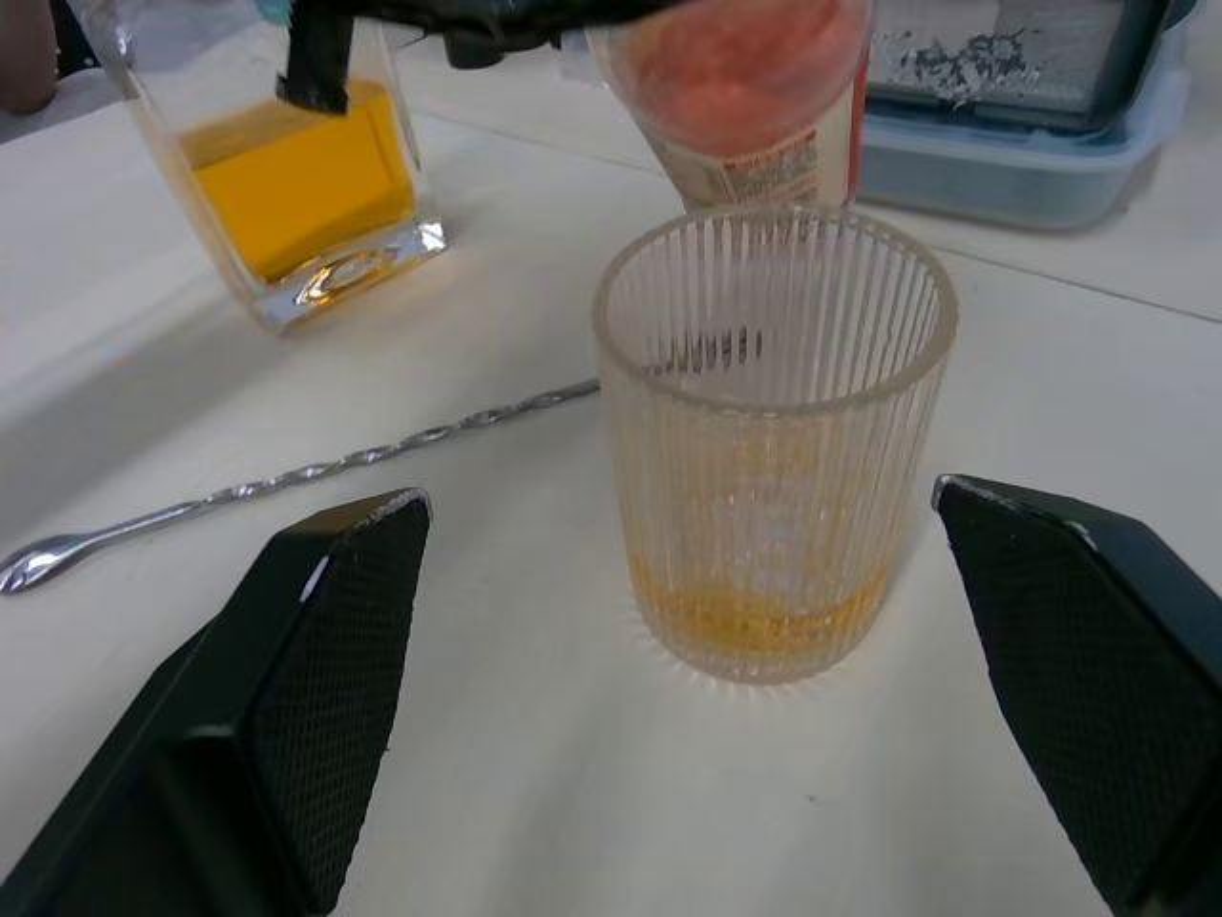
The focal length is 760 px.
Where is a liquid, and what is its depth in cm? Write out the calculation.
Position in the image: (294, 180)
Opposite edges: (217, 214), (396, 128)
Size in pixels = sqrt((396 - 217)^2 + (214 - 128)^2) = 199 px
True size: about 7.6 cm
Distance = focal length * true size / size in pixels = 760 * 7.6 / 199 = 29.0 cm
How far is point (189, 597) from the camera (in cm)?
22.0
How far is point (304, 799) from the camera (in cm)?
6.4
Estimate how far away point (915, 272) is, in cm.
15.1
